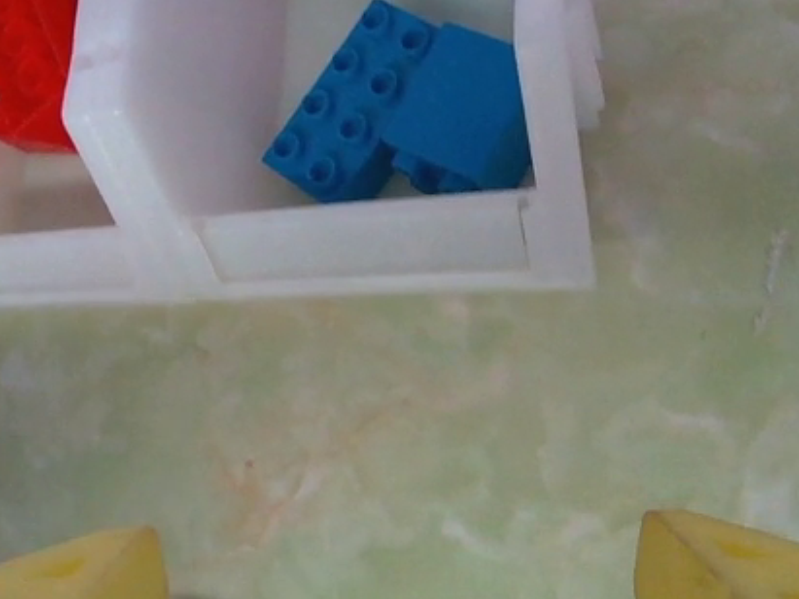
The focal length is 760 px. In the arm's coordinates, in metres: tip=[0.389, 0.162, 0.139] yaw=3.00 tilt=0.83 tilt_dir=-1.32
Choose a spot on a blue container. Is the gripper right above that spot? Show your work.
Blue container: at (362, 244)
Where the gripper would land: (579, 523)
Offset right in the picture ≈ -0.043 m
Offset up in the picture ≈ 0.072 m
Picture right, in the arm's axes = (cos(yaw), sin(yaw)) = (cos(3.00), sin(3.00)) = (-0.990, 0.141)
Picture up, in the arm's axes = (-sin(yaw), cos(yaw)) = (-0.141, -0.990)
Move = offset right · picture right + offset up · picture up = -0.043 · (-0.990, 0.141) + 0.072 · (-0.141, -0.990) = (0.032, -0.077) m
Target = tip + move = (0.389, 0.162) + (0.032, -0.077) = (0.421, 0.085) m
Length of the move = √(0.032² + (-0.077)²) = 0.083 m
Lined up (within 0.02 m)? 0.083 ≥ 0.02, so no
